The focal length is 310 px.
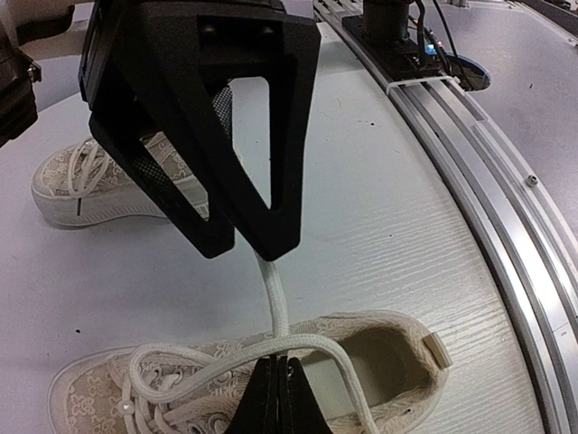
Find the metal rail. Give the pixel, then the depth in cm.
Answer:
[506,235], 19.6 cm

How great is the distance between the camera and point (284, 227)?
9.8cm

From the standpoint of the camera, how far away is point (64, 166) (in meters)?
0.277

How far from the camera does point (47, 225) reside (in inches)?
11.32

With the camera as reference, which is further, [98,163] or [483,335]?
[98,163]

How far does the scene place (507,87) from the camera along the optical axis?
29.4 centimetres

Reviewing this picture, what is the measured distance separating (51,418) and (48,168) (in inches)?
9.89

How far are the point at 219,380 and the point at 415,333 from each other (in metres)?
0.083

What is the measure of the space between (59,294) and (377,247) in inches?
11.32

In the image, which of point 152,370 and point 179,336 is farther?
point 179,336

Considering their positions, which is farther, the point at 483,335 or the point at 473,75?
the point at 473,75

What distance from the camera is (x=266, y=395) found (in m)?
0.069

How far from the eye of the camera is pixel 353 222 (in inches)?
9.25

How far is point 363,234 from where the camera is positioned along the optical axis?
0.227 m

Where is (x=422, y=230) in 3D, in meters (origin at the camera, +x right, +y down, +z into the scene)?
(0.109, 0.014, 0.221)

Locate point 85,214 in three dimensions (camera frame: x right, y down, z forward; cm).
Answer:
(-18.8, 0.3, 25.5)

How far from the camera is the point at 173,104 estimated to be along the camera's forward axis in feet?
0.224

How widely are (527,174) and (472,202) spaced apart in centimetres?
7.7
